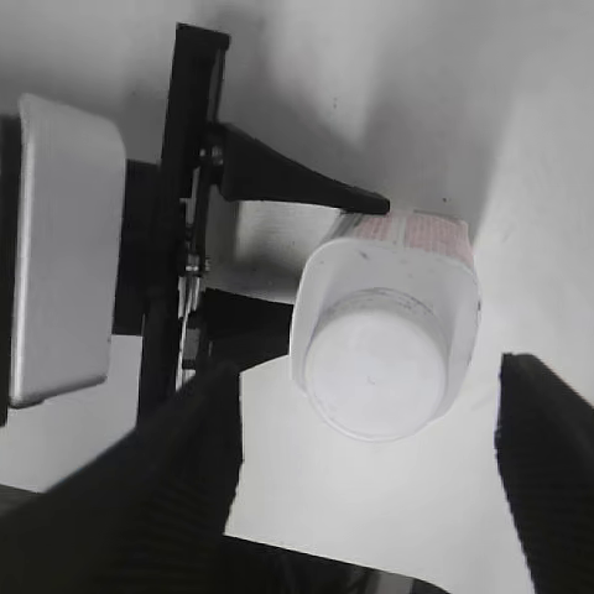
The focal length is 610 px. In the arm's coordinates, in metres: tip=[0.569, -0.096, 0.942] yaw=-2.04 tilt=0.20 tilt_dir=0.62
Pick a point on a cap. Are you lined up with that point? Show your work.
Cap: at (376, 361)
Going straight down, the gripper lands at: (396, 320)
Offset right in the image ≈ -0.004 m
Offset up in the image ≈ -0.011 m
Image right, in the arm's axes = (cos(yaw), sin(yaw)) = (cos(-2.04), sin(-2.04)) = (-0.452, -0.892)
Image up, in the arm's axes = (-sin(yaw), cos(yaw)) = (0.892, -0.452)
Move = offset right × image right + offset up × image up = -0.004 × (-0.452, -0.892) + (-0.011) × (0.892, -0.452) = (-0.008, 0.009) m
Goal = tip + move = (0.569, -0.096) + (-0.008, 0.009) = (0.561, -0.087) m
Length of the move = √((-0.008)² + 0.009²) = 0.012 m
Lined up (within 0.02 m)? 0.012 < 0.02, so yes
